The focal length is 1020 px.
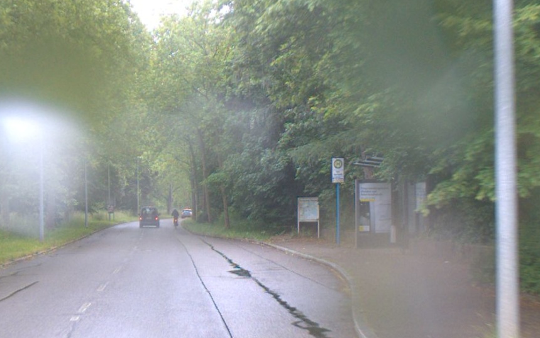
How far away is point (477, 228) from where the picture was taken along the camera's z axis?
85.0ft

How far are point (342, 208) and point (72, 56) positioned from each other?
58.6 ft

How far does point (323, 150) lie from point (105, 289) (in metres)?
19.1

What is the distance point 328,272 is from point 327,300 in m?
7.13

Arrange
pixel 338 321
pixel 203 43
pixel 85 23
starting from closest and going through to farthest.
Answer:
pixel 338 321, pixel 85 23, pixel 203 43

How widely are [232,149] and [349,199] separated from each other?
57.0 ft

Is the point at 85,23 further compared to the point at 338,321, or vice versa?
the point at 85,23

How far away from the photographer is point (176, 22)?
65.3 m

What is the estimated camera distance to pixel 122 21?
33419 mm

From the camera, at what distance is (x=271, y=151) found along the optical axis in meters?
48.9

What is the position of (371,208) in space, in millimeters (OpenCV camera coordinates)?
(3647, 1361, 36828)

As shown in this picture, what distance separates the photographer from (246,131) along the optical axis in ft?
183

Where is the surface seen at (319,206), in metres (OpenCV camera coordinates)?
(2.40, 1.74, 49.72)

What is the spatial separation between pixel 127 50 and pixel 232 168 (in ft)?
72.7

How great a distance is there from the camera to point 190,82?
63891mm

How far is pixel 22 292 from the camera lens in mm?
19228

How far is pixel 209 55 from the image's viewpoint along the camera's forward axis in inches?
2395

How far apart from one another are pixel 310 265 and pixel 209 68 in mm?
34492

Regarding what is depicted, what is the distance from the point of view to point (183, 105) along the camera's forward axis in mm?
73168

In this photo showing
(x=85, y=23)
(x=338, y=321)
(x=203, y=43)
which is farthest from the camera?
(x=203, y=43)

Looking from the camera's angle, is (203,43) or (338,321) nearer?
(338,321)

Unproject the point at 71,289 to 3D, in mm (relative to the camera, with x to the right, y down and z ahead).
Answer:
(-4004, 2310, 20201)
